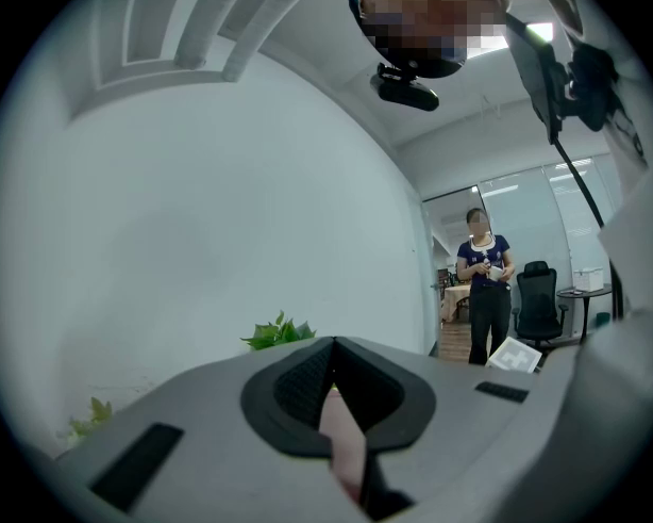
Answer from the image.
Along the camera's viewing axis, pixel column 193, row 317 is 31.0 centimeters out.
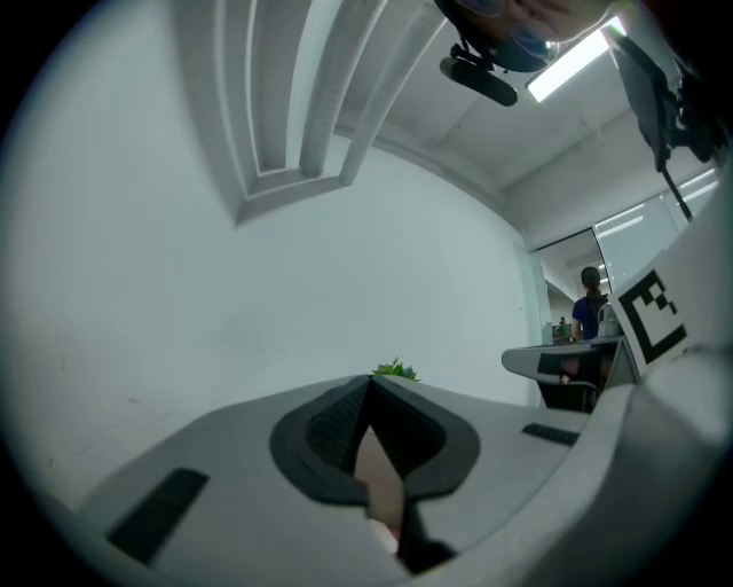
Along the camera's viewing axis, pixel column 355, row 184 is 92.5 centimeters out.
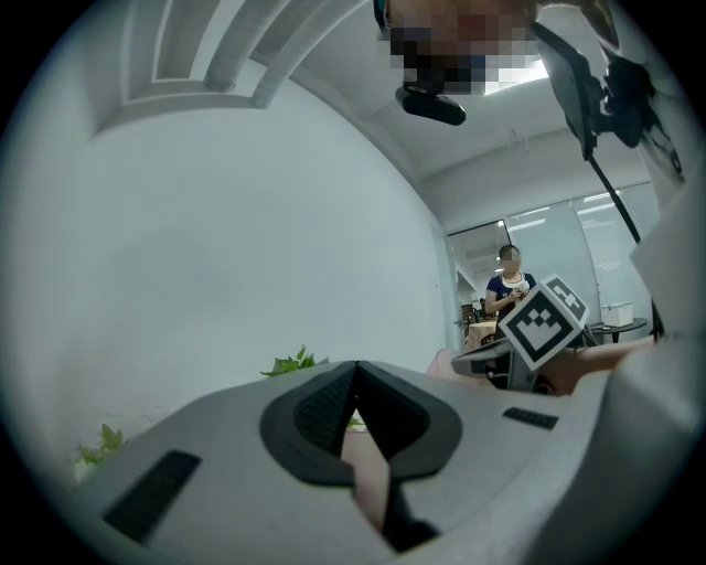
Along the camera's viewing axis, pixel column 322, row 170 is 66.4 centimeters out.
